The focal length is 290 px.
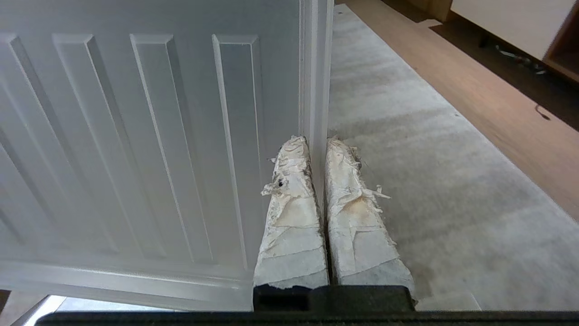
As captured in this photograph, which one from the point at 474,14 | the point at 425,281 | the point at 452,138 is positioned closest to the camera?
the point at 425,281

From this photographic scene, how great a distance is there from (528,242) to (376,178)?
1.385 ft

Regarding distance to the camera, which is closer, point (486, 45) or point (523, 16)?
point (523, 16)

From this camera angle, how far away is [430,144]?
102.2 centimetres

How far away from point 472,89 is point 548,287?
82.6 centimetres

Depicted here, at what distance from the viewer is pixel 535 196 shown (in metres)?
0.85

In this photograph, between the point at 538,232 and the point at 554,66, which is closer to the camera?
the point at 538,232

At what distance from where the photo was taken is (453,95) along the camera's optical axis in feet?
3.95

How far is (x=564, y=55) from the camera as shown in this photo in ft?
3.53

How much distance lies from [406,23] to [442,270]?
4.838ft

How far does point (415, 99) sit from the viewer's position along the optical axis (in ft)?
3.93

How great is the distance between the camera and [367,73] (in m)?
1.35

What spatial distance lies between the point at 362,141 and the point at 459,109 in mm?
436

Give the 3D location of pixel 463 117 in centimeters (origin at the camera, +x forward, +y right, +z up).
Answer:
(110.4, 65.5, 17.6)

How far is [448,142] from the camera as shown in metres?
1.02

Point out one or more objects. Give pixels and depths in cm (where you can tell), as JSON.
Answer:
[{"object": "ribbed whitish lid", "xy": [135, 136]}, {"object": "grey rug", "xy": [429, 190], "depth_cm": 88.9}]

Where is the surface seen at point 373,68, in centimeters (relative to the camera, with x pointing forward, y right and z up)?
(138.3, 38.8, 45.4)

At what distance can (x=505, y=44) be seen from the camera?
55.85 inches
